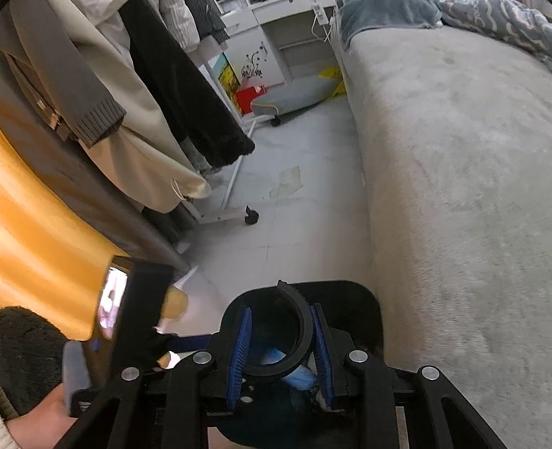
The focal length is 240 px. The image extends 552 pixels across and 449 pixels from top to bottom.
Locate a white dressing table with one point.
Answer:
[280, 23]

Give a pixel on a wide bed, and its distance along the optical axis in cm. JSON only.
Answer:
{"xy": [478, 201], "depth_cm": 12.9}

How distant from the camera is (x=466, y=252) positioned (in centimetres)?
11.9

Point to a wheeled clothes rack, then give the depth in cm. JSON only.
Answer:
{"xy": [224, 214], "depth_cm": 81.5}

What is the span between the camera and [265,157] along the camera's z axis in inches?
40.92

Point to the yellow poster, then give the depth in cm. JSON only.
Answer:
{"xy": [227, 80], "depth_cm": 129.6}

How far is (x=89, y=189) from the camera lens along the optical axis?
457mm

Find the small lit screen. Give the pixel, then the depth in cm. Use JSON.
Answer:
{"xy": [110, 302], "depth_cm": 11.9}

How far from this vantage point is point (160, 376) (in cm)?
6.3

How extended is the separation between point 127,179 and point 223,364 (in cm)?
52.1

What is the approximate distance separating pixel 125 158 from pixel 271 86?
1.312 m

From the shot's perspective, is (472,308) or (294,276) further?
(294,276)

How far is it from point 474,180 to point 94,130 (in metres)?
0.450

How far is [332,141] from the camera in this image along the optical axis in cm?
94.9

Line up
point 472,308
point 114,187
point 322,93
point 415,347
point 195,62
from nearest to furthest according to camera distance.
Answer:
point 472,308, point 415,347, point 114,187, point 195,62, point 322,93

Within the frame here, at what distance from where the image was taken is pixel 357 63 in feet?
1.656

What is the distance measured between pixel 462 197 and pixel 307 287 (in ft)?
0.721

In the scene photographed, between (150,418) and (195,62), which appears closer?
(150,418)

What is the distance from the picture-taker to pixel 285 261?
2.232 feet

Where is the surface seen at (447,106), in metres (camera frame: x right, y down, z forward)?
(0.193, -0.141, 0.204)

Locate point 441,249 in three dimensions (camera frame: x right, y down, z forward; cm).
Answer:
(11.1, 1.4, 13.5)

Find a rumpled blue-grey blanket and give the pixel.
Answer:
[518, 15]

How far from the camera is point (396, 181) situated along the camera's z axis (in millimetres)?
216
